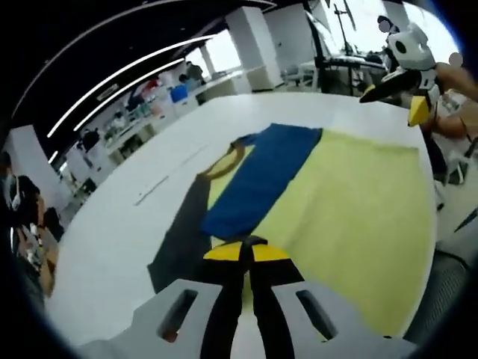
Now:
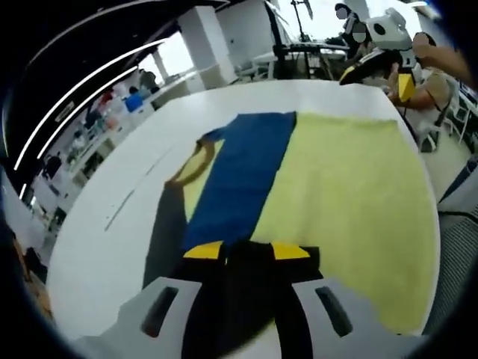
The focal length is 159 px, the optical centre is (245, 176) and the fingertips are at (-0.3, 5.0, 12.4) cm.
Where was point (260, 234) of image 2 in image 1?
[260, 230]
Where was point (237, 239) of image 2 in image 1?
[240, 231]
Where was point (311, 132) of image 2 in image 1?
[332, 149]
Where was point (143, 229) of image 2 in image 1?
[168, 210]
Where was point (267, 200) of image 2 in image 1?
[274, 204]
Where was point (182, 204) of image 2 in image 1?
[207, 195]
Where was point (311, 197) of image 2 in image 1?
[313, 208]
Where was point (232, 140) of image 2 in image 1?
[261, 147]
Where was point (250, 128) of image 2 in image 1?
[279, 138]
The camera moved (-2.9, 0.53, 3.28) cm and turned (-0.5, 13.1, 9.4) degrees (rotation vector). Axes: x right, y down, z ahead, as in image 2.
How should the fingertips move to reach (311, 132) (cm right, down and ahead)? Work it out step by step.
Same point in image 1: (332, 149)
Lens distortion: too large to triangulate
Depth by eye ≈ 25.9 cm
Right of the camera ≈ 11.8 cm
Down from the camera ≈ -7.9 cm
From the fingertips = (right, down, depth) - fingertips = (11.8, -7.9, 25.9) - (-0.3, 5.0, 12.4) = (12.1, -12.9, 13.5) cm
Between the fingers? no
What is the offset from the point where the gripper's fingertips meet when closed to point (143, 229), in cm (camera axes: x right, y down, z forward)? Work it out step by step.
Same point in image 1: (168, 210)
Lens distortion: too large to triangulate
Depth by eye ≈ 21.7 cm
Right of the camera ≈ -17.3 cm
Down from the camera ≈ 8.9 cm
From the fingertips = (right, down, depth) - fingertips = (-17.3, 8.9, 21.7) - (-0.3, 5.0, 12.4) = (-17.0, 3.9, 9.3) cm
Between the fingers? no
